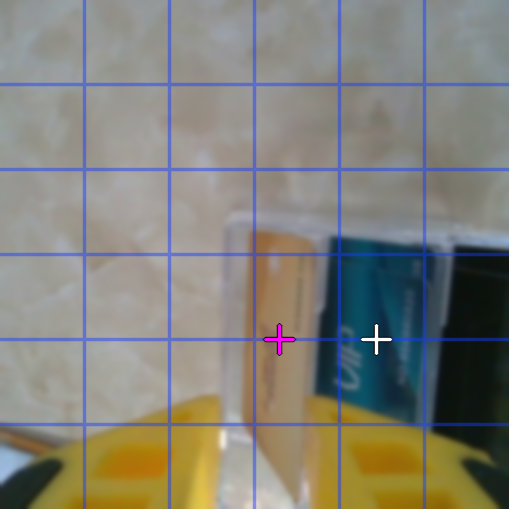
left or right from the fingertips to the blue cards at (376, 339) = Right.
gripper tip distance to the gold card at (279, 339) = 5 cm.
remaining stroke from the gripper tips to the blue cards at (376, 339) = 3 cm.
